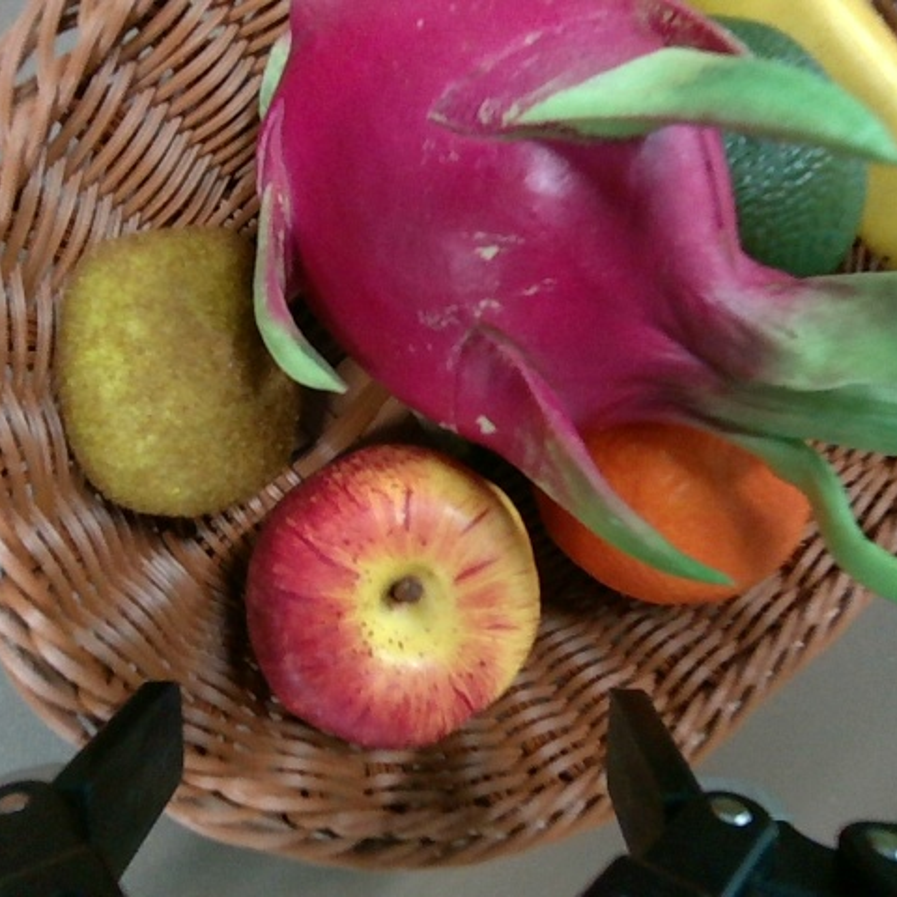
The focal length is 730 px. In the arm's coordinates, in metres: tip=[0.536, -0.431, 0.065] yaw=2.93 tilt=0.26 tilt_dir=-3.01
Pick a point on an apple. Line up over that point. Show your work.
Apple: pixel (391, 589)
Spot straight below the gripper: (395, 730)
Gap right in the picture ≈ -0.001 m
Gap up in the picture ≈ 0.033 m
Picture right, in the arm's axes = (cos(yaw), sin(yaw)) = (cos(2.93), sin(2.93)) = (-0.978, 0.210)
Picture up, in the arm's axes = (-sin(yaw), cos(yaw)) = (-0.210, -0.978)
Move = gap right * picture right + gap up * picture up = -0.001 * (-0.978, 0.210) + 0.033 * (-0.210, -0.978) = (-0.006, -0.032) m
Goal = tip + move = (0.536, -0.431) + (-0.006, -0.032) = (0.530, -0.463) m
Length of the move = sqrt((-0.006)^2 + (-0.032)^2) = 0.033 m
Lined up before moving (within 0.02 m)? 0.033 >= 0.02, so no
